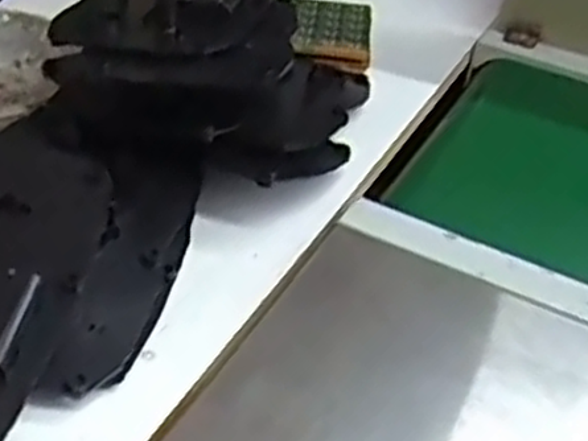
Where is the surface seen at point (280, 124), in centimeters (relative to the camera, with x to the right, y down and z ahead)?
(-1.0, -6.8, 67.9)

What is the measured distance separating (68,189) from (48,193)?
0.040 ft

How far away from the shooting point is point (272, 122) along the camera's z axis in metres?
0.669

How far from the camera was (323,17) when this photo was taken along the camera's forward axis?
35.89 inches

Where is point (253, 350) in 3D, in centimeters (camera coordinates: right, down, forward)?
(-2.4, 7.4, 54.1)

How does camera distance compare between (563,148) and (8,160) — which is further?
(563,148)

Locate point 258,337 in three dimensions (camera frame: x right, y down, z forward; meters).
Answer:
(-0.021, 0.068, 0.549)

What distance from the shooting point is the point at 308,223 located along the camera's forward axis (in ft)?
2.147

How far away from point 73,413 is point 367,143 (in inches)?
12.98

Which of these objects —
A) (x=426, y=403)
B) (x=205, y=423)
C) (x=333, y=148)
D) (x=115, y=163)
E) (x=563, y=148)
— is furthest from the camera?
(x=563, y=148)

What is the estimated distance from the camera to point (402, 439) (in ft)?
1.715

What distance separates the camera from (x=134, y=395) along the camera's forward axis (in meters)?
0.513

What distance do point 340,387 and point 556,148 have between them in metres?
0.355

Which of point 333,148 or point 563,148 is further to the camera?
point 563,148

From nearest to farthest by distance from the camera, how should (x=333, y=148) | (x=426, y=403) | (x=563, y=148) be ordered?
(x=426, y=403) → (x=333, y=148) → (x=563, y=148)

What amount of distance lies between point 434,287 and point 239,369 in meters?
0.165

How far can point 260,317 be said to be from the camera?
562mm

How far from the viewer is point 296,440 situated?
50.6 cm

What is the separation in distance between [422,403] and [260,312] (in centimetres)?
10.5

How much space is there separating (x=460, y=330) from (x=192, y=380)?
7.20 inches

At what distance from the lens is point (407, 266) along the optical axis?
645 mm

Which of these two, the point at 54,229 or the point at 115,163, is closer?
the point at 54,229

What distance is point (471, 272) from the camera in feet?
2.115
